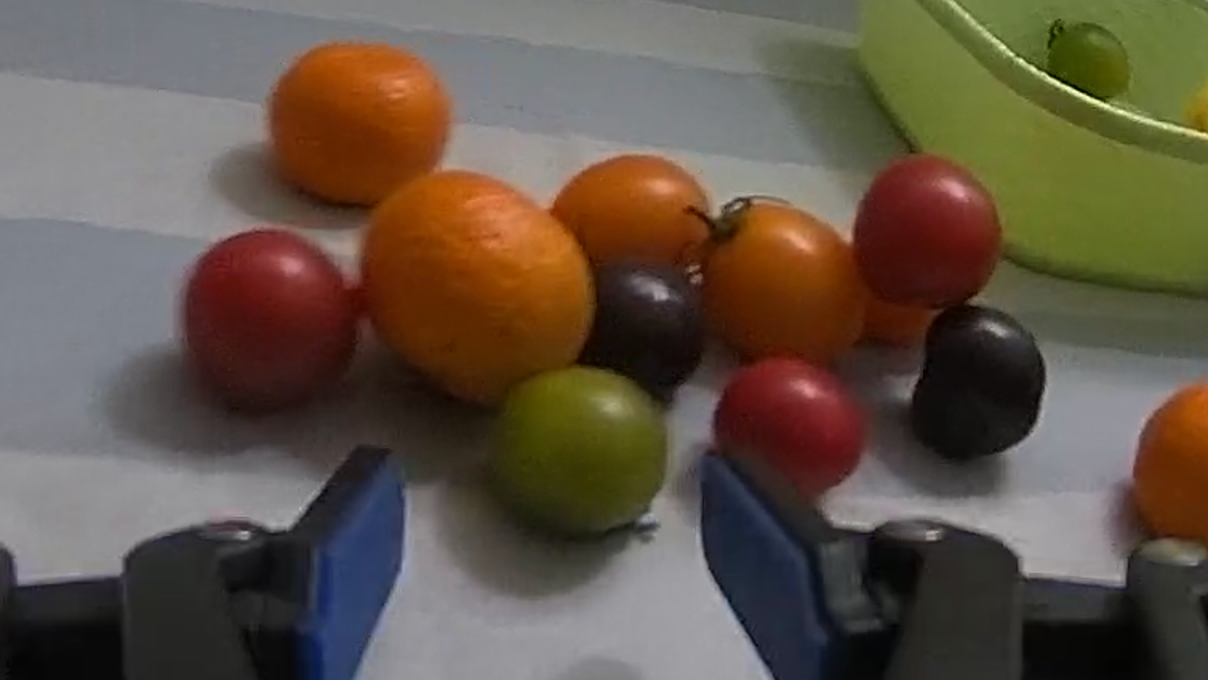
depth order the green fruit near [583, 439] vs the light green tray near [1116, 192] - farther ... light green tray
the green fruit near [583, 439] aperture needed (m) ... 0.027
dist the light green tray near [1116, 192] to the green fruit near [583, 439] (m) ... 0.175
